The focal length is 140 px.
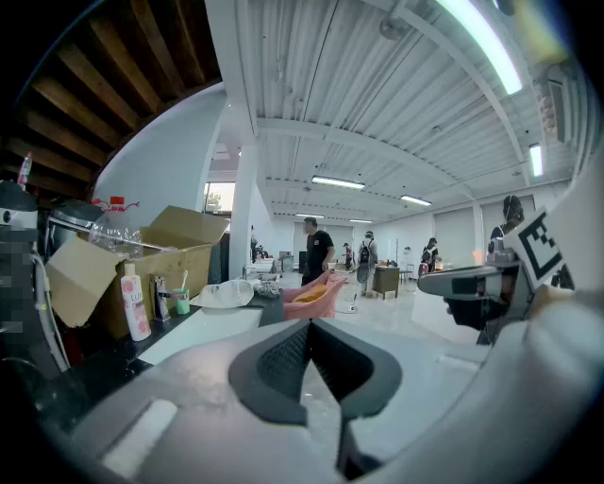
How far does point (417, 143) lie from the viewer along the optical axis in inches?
64.60

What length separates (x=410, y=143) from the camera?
1.69m

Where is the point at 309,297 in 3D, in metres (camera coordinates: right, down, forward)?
(0.035, 0.554, 1.482)

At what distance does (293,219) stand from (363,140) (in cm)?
347.4

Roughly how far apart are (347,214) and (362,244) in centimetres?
168.4

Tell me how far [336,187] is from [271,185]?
67.97 inches

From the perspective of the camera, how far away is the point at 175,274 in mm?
469

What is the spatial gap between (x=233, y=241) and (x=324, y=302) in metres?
1.33

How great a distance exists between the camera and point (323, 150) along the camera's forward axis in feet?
7.37

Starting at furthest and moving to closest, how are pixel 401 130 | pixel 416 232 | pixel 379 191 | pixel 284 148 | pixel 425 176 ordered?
pixel 416 232 → pixel 379 191 → pixel 425 176 → pixel 284 148 → pixel 401 130

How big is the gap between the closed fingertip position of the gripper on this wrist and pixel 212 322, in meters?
0.53

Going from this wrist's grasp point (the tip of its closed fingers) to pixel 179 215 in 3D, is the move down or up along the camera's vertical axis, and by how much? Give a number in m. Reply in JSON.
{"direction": "up", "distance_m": 0.279}

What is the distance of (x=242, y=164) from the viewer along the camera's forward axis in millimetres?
1770

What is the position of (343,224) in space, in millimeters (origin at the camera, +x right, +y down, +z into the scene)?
(1326, -763, 4948)

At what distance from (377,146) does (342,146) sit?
23.12 inches

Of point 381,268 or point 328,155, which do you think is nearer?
point 328,155

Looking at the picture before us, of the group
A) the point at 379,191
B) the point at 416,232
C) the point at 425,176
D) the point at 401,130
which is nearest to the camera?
the point at 401,130

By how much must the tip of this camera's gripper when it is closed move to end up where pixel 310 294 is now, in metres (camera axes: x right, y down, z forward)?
(0.039, 0.485, 1.418)

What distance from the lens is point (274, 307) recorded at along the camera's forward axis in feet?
2.02

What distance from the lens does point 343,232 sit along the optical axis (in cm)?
497.2

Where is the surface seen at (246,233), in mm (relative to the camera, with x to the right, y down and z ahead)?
(-765, -155, 1764)

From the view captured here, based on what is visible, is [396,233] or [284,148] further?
[396,233]

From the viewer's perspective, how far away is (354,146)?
1788 mm

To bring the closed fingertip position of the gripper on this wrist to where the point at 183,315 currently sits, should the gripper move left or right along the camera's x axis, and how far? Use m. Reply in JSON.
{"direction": "left", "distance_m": 0.480}

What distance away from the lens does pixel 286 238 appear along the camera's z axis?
16.090 feet

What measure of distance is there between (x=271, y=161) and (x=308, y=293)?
259.1 centimetres
